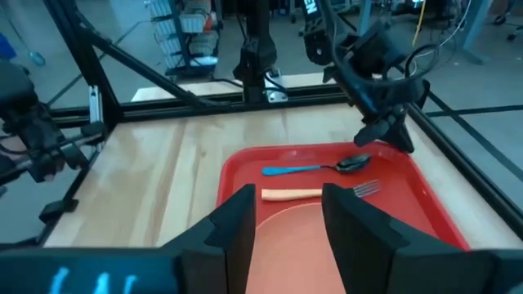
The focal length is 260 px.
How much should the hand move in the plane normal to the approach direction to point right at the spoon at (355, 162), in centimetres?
The gripper should go 16.3 centimetres to the right and 14.5 centimetres down.

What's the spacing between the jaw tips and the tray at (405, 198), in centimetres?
I'd put it at 40.8 centimetres.

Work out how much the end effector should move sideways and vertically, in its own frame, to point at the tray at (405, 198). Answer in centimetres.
In the gripper's own frame, pointing the fingers straight at the tray at (405, 198) calls for a shift of 22.9 centimetres to the right and 17.8 centimetres down.

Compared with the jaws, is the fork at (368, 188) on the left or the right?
Right!

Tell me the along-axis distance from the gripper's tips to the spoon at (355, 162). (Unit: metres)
About 0.362 metres along the axis.

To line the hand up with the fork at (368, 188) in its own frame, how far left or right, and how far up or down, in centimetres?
To center the fork at (368, 188) on the tool axis, the gripper moves 17.4 centimetres to the right and 17.3 centimetres down.

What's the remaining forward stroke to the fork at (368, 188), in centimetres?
That'd be 31.4 centimetres.

